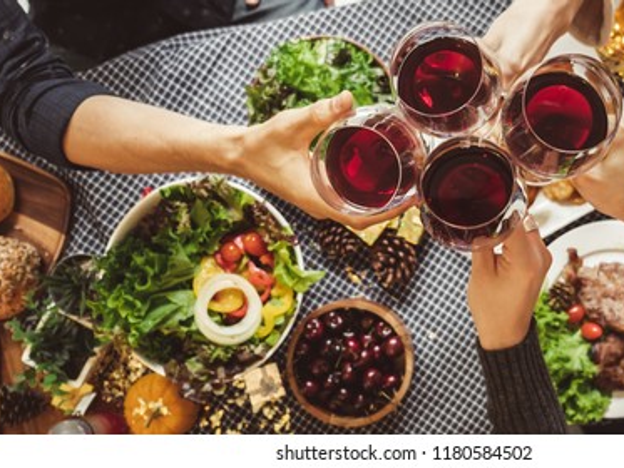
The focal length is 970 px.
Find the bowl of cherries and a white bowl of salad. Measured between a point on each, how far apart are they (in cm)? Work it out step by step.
Bowl of cherries: pixel (350, 363), depth ≈ 119.9 cm
White bowl of salad: pixel (201, 281), depth ≈ 122.1 cm
Offset in the image plane ≈ 21.3 cm
Depth offset = 122.1 - 119.9 = 2.2 cm
Distance = sqrt(offset in the image plane^2 + depth offset^2) = sqrt(21.3^2 + 2.2^2) = 21.4 cm
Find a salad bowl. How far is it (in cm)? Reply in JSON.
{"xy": [194, 271], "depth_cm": 122.1}
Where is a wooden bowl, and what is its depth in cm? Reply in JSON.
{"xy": [404, 376], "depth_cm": 121.8}
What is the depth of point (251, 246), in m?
1.23
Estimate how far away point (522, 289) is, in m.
1.07
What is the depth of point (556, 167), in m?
0.94
